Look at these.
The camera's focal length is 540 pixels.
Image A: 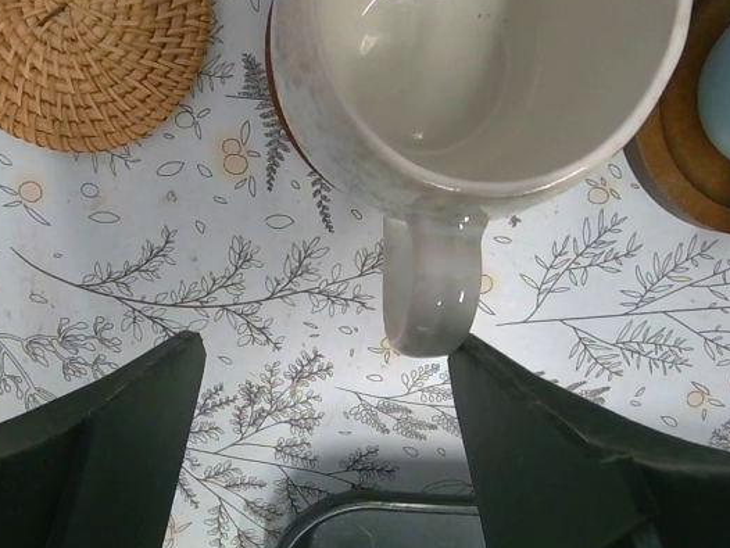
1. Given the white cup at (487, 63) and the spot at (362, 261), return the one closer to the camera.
the white cup at (487, 63)
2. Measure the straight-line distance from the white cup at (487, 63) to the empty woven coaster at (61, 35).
approximately 5.8 inches
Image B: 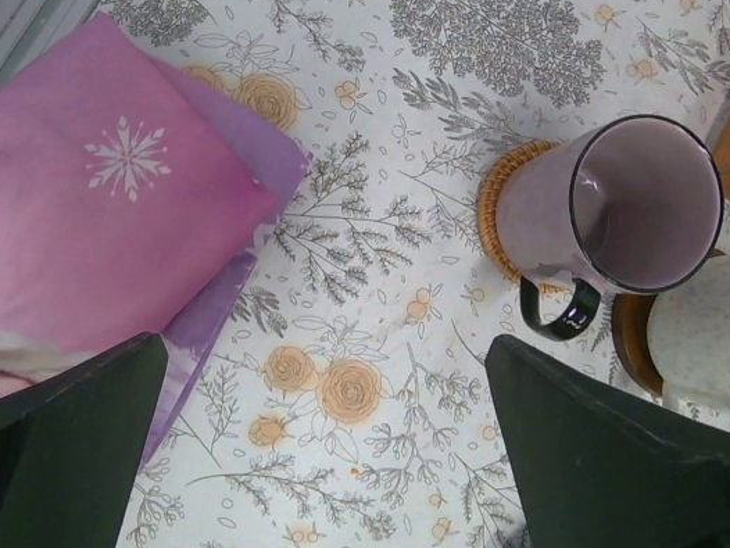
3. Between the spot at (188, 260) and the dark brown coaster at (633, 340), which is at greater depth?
the dark brown coaster at (633, 340)
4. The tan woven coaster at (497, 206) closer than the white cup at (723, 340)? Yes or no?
no
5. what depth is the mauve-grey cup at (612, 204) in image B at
approximately 13.8 inches
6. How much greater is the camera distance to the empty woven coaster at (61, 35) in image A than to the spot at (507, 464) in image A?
approximately 3.0 inches
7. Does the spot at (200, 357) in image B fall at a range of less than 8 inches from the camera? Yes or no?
no
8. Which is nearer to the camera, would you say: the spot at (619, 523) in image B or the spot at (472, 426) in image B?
the spot at (619, 523) in image B
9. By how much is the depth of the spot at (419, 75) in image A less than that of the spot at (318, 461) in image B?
5.4 inches
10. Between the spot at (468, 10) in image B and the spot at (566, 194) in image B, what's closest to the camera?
the spot at (566, 194) in image B
